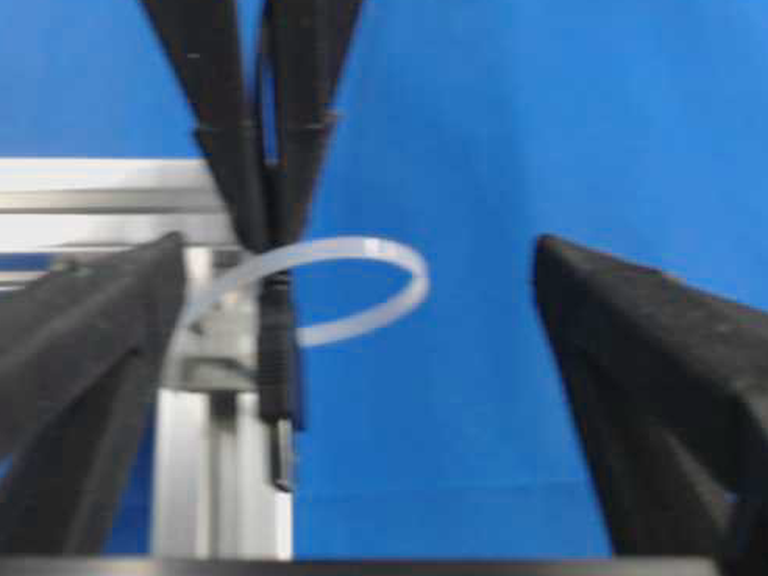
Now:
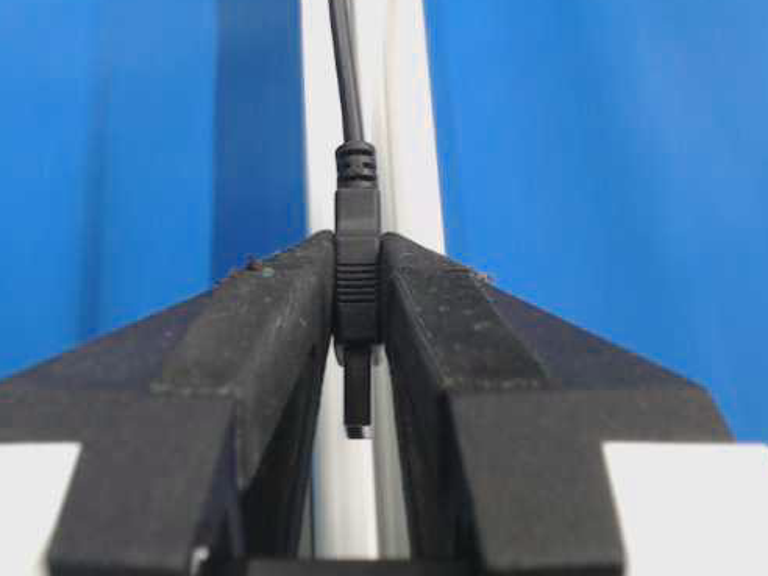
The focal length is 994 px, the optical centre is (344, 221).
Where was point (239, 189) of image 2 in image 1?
out of view
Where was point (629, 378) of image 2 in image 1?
on the gripper
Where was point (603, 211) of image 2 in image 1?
out of view
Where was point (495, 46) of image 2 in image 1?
out of view
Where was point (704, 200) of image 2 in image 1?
out of view
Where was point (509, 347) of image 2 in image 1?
on the gripper
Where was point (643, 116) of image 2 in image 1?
out of view
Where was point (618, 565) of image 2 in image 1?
out of view
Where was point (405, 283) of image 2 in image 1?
on the gripper
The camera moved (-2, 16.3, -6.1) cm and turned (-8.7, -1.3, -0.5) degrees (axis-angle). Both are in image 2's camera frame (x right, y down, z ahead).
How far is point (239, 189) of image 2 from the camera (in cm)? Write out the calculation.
Match in image 1: out of view, so can't triangulate
Estimated depth ≈ 24.5 cm
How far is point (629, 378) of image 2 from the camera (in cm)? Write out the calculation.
Match in image 1: it moves with the camera, so can't triangulate
Estimated depth ≈ 7.7 cm
